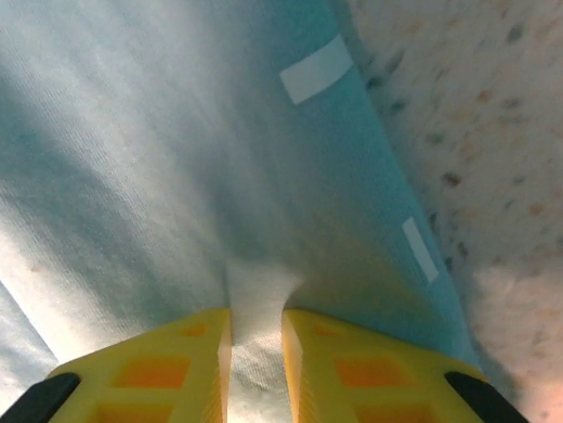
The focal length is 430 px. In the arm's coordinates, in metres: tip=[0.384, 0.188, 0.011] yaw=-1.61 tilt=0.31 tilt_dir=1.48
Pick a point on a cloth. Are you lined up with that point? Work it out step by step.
Cloth: at (122, 175)
Spot straight below the gripper: (259, 329)
Offset right in the image ≈ -0.028 m
Offset up in the image ≈ 0.034 m
Image right, in the arm's axes = (cos(yaw), sin(yaw)) = (cos(-1.61), sin(-1.61)) = (-0.039, -0.999)
Image up, in the arm's axes = (-sin(yaw), cos(yaw)) = (0.999, -0.039)
Move = offset right × image right + offset up × image up = -0.028 × (-0.039, -0.999) + 0.034 × (0.999, -0.039) = (0.035, 0.027) m
New position = tip + move = (0.384, 0.188) + (0.035, 0.027) = (0.419, 0.215) m
Distance to move = √(0.035² + 0.027²) = 0.044 m
Lined up (within 0.02 m)? 0.044 ≥ 0.02, so no
